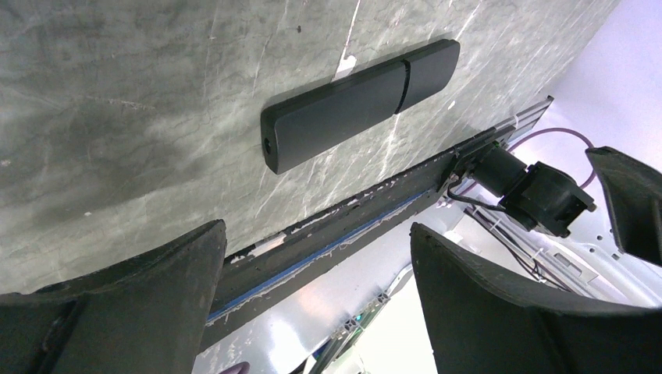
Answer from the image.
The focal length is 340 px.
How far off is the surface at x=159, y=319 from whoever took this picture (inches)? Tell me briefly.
In camera coordinates, the surface at x=159, y=319 has a depth of 3.6in.
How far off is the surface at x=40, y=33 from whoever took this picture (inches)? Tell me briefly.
In camera coordinates, the surface at x=40, y=33 has a depth of 3.5in.
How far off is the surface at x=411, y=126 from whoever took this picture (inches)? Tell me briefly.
In camera coordinates, the surface at x=411, y=126 has a depth of 11.3in.
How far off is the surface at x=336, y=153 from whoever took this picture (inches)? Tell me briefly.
In camera coordinates, the surface at x=336, y=153 has a depth of 9.2in.
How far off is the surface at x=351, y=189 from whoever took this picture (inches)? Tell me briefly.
In camera coordinates, the surface at x=351, y=189 has a depth of 11.5in.
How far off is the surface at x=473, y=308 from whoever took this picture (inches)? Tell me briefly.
In camera coordinates, the surface at x=473, y=308 has a depth of 3.3in.
